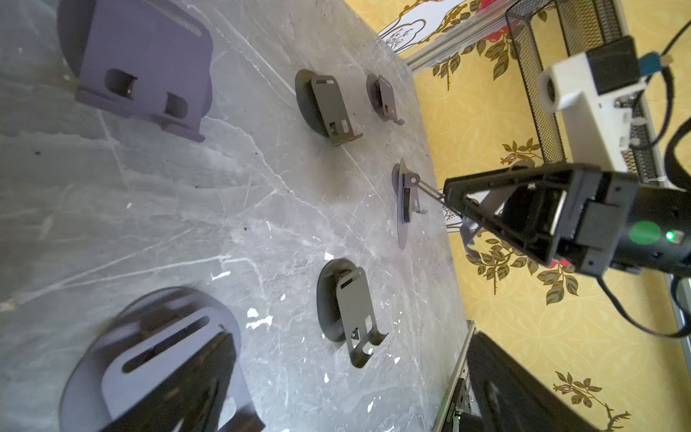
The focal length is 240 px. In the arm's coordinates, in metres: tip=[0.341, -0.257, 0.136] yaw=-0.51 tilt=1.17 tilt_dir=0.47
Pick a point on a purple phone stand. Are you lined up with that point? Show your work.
Purple phone stand: at (138, 48)
Spot straight below the gripper: (204, 335)
Gap right in the picture ≈ -0.083 m
Gap up in the picture ≈ 0.149 m
Picture right, in the arm's axes = (cos(yaw), sin(yaw)) = (cos(-0.51), sin(-0.51)) = (0.873, -0.488)
Picture up, in the arm's axes = (-sin(yaw), cos(yaw)) = (0.488, 0.873)
Move = gap right × picture right + gap up × picture up = -0.083 × (0.873, -0.488) + 0.149 × (0.488, 0.873) = (0.000, 0.171) m
New position = tip + move = (0.341, -0.257) + (0.000, 0.171) = (0.341, -0.086) m
Length of the move = √(0.000² + 0.171²) = 0.171 m
Lined up (within 0.02 m)? 0.171 ≥ 0.02, so no
